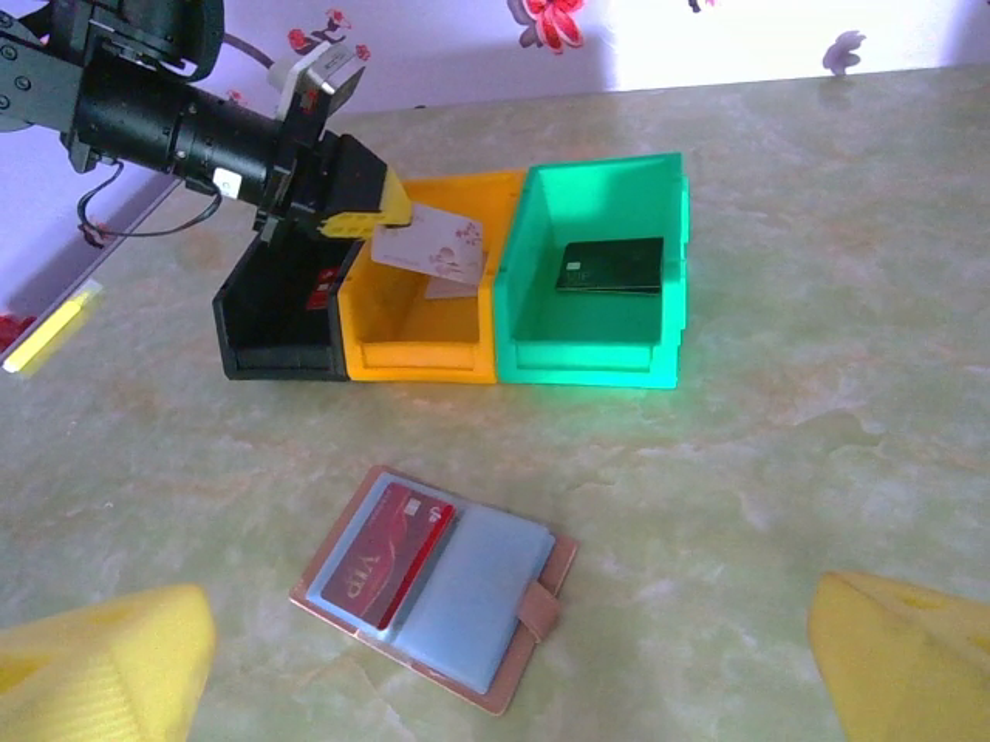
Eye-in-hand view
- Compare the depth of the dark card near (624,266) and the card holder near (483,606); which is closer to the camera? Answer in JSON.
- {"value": "card holder"}
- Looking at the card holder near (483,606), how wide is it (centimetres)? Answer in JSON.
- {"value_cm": 10.2}
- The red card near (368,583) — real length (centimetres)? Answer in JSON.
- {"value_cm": 8.4}
